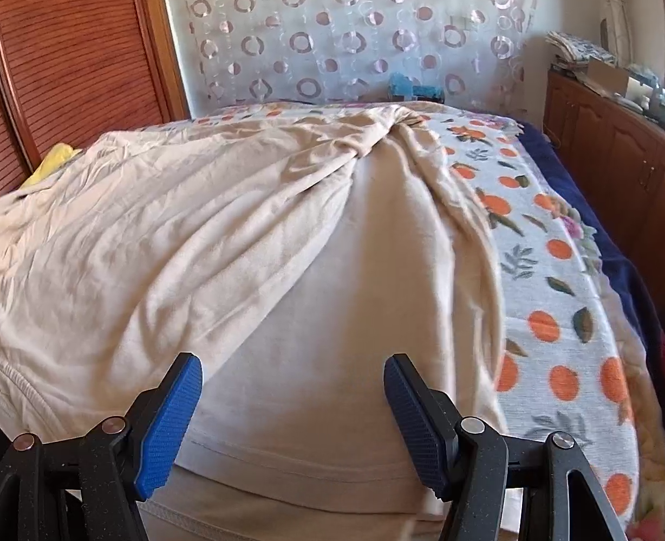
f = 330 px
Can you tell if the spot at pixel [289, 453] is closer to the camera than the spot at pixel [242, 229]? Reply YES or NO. YES
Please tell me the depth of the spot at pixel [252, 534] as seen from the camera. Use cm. Along the camera's viewing axis, the spot at pixel [252, 534] is 9.9 cm out.
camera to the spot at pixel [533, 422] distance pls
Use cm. The distance from the camera to the spot at pixel [533, 422] is 12.9 cm.
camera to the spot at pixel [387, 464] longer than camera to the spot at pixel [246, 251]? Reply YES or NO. NO
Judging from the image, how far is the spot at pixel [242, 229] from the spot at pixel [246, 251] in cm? Measured point to point, the spot at pixel [242, 229] and the spot at pixel [246, 251] are 2.3 cm apart.
